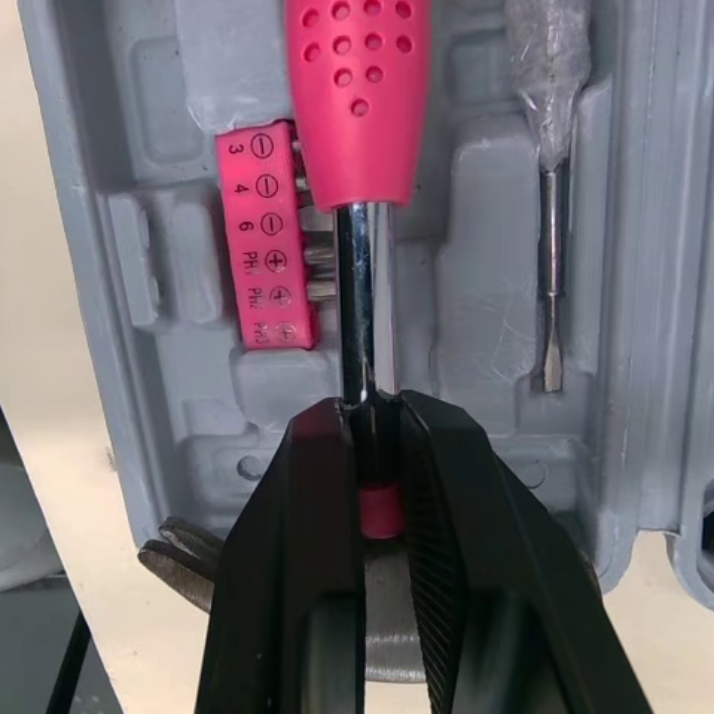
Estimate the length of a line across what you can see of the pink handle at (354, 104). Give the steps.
Real size ≈ 1.9 cm
Edges: (295, 104), (423, 104)
Apparent size = 423 - 295 = 128 px
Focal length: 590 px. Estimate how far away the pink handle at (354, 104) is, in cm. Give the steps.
Depth = focal length × real size / apparent size = 590 × 1.9 / 128 = 8.8 cm
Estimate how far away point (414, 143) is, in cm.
9.0
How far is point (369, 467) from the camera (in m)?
0.10
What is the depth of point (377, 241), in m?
0.09
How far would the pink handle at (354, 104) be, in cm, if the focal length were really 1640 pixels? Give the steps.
Depth = focal length × real size / apparent size = 1640 × 1.9 / 128 = 24.3 cm
